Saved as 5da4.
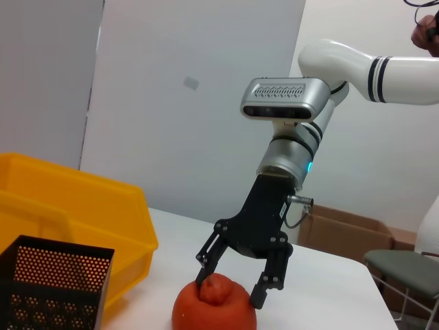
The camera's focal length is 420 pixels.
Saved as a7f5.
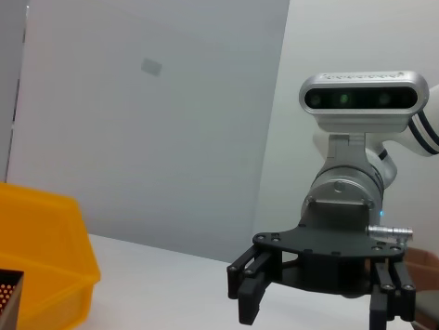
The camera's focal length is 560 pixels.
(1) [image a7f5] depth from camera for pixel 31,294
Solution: 47.8 cm
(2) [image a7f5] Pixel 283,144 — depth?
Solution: 280.5 cm
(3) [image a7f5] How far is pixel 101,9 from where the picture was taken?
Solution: 86.5 cm
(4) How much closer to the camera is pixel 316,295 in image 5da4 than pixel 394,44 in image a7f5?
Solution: 206.5 cm
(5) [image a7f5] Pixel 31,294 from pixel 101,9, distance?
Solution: 52.2 cm
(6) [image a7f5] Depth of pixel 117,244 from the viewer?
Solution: 80.2 cm
